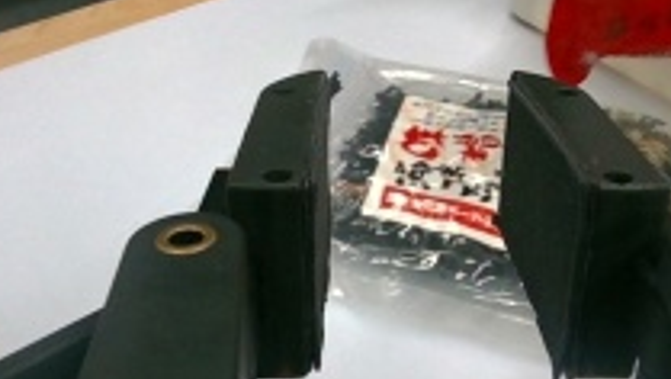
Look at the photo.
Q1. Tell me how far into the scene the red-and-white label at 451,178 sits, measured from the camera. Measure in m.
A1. 0.331 meters.

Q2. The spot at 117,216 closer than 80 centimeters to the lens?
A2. Yes.

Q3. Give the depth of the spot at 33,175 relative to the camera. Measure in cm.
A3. 35.9 centimeters.

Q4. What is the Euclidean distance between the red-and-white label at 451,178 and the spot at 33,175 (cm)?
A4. 20.8 centimeters.

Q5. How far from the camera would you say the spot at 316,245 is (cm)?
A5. 8.5 centimeters.

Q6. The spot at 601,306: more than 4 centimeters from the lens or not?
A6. Yes.

